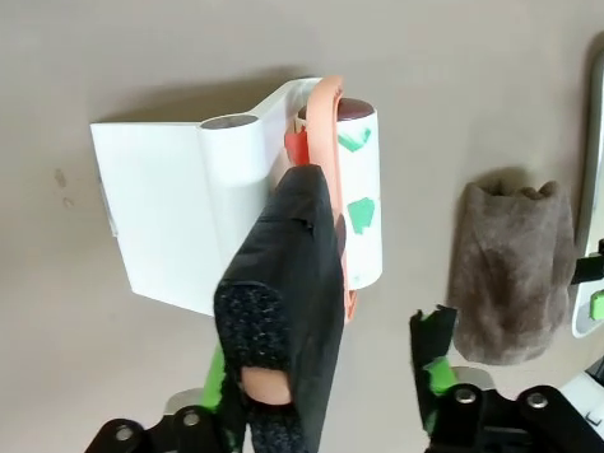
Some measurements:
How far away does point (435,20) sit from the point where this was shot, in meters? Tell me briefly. The camera sees point (435,20) at a depth of 0.292 meters.
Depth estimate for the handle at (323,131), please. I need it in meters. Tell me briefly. The handle at (323,131) has a depth from the camera of 0.180 meters.
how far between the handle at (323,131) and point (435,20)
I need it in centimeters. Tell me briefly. Point (435,20) lies at a distance from the handle at (323,131) of about 17.6 centimeters.
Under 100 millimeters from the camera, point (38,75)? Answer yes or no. no
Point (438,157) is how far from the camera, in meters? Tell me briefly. Relative to the camera, point (438,157) sits at a depth of 0.333 meters.
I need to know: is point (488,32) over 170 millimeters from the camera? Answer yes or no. yes
